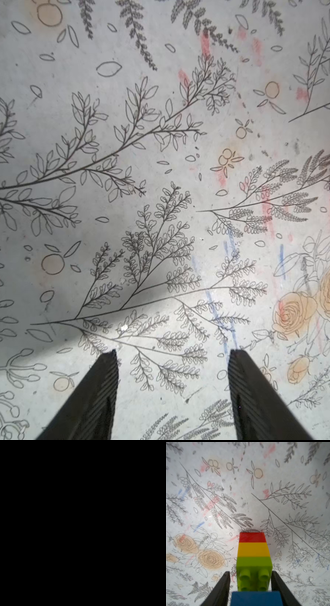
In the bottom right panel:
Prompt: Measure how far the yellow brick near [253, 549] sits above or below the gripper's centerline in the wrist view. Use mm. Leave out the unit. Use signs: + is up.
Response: 24

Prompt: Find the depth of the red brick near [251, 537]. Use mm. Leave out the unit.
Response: 109

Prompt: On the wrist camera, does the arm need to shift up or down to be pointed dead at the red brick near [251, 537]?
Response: up

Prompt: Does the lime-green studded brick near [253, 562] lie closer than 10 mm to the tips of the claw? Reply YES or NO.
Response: NO

